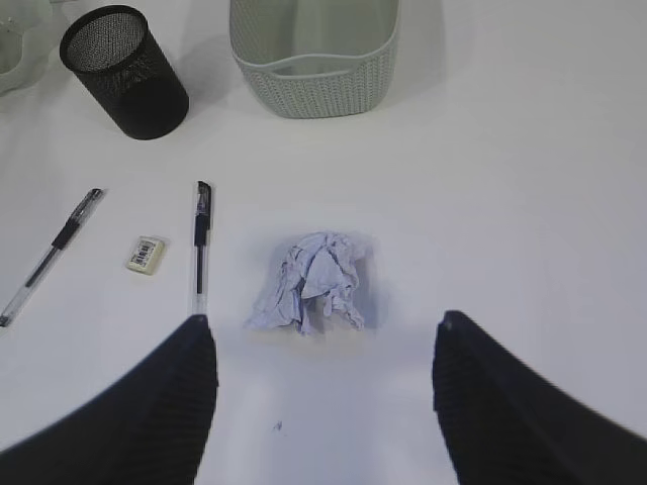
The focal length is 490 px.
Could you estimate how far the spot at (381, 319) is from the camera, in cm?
About 40.5 cm.

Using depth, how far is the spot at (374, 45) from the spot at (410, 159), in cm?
About 13.7 cm.

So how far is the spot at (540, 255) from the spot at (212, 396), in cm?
About 35.4 cm.

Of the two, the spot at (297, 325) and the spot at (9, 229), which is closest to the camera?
The spot at (297, 325).

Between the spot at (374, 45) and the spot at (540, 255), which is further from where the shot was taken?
The spot at (374, 45).

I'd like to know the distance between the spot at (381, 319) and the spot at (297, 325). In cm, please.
About 6.9 cm.

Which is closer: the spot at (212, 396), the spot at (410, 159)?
The spot at (212, 396).

